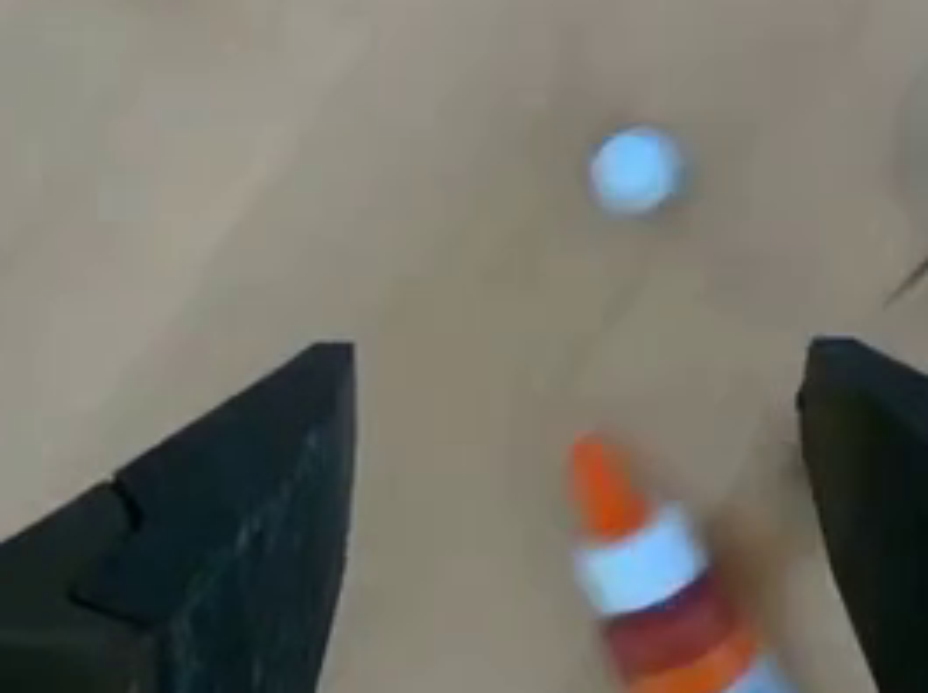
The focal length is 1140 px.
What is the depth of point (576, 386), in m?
0.289
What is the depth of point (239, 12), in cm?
29.6
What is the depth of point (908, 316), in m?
0.277
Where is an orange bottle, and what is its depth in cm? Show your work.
Location: (677, 624)
Edges: (614, 669), (739, 606)
Size in the image = sqrt((739 - 614)**2 + (669 - 606)**2) = 140 px
True size ~ 3.3 cm
Depth = focal length * true size / size in the image = 1140 * 3.3 / 140 = 26.9 cm
